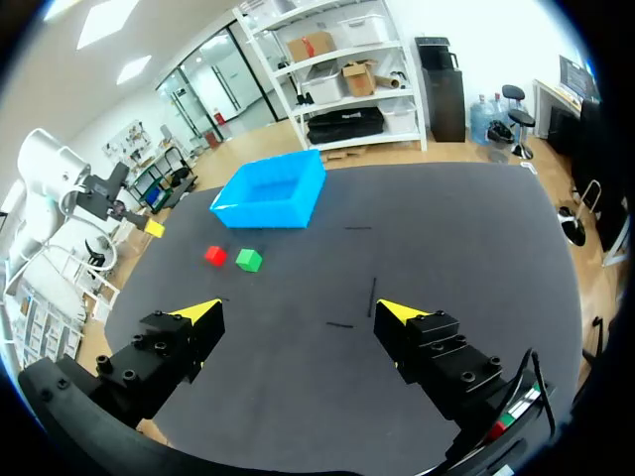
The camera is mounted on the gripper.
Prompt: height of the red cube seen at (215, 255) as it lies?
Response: It stands 27 mm high.

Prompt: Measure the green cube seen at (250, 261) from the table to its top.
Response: I'd say 28 mm.

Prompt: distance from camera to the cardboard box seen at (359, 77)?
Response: I'd say 1188 mm.

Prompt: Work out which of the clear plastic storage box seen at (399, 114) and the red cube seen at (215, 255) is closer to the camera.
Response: Pretty sure it's the red cube.

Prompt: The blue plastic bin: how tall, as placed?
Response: I'd say 72 mm.

